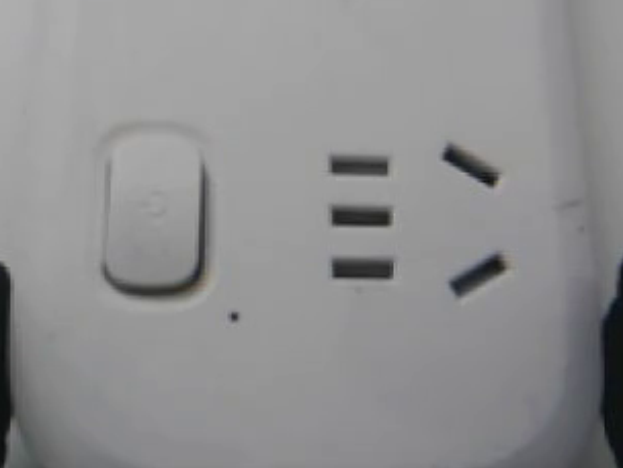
I'd like the distance from the camera to point <304, 150>.
Answer:
around 4.8 inches
Guess how far point <523, 265> is from the lens.
Answer:
around 4.9 inches
Is point <488, 401> more than 10 inches from where the picture was taken?
Answer:
no
distance camera point <400, 179>
Answer:
around 4.9 inches
i need the depth for point <544, 202>
Answer:
around 5.0 inches
Give me the depth of point <523, 464>.
Answer:
around 4.6 inches
Give me the range from the camera to point <244, 267>.
Answer:
around 4.7 inches
